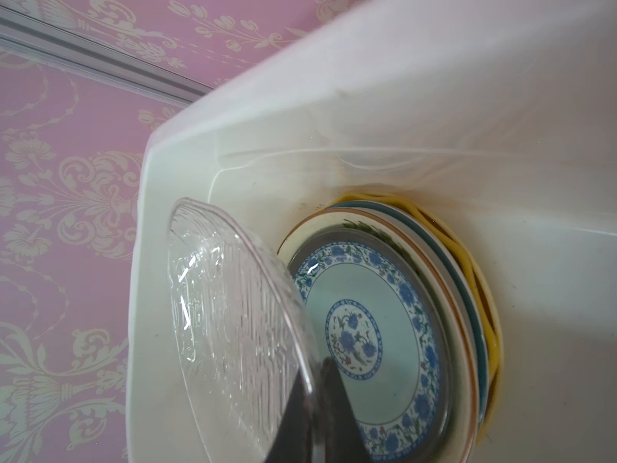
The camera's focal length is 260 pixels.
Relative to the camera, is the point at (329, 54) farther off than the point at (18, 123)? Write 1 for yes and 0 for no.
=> 0
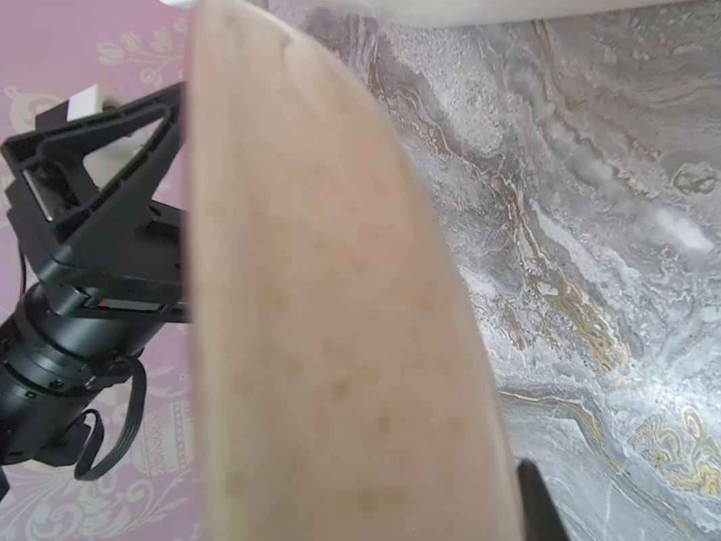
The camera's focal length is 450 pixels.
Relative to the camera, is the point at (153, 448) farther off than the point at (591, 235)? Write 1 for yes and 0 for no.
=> 1
